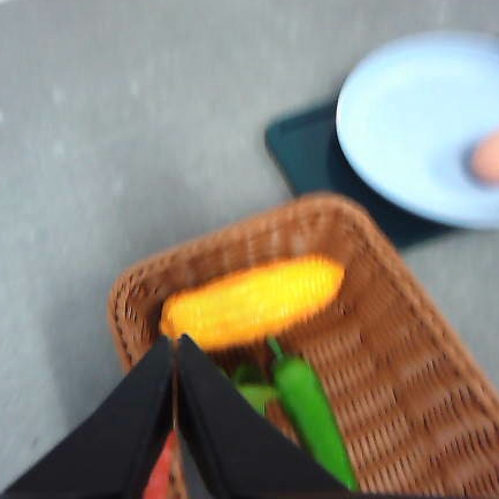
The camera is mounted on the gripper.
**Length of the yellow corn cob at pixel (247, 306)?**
Approximately 0.134 m

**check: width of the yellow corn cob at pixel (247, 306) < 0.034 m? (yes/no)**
No

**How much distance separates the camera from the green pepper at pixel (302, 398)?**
Approximately 0.334 m

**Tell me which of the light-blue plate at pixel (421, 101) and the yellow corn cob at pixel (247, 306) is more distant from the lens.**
The light-blue plate

